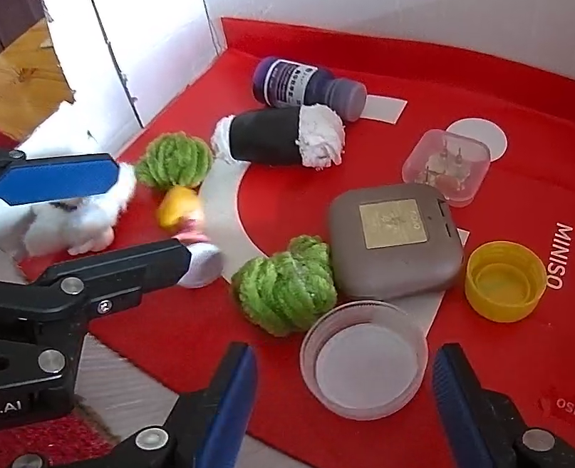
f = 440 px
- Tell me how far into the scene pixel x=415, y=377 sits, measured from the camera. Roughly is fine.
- 13 cm.
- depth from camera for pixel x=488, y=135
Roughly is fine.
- 20 cm.
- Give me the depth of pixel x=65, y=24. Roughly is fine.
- 19 cm.
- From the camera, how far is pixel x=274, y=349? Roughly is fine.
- 15 cm.
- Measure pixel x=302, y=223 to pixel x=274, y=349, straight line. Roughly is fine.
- 6 cm.
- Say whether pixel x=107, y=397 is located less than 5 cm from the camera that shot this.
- Nope.
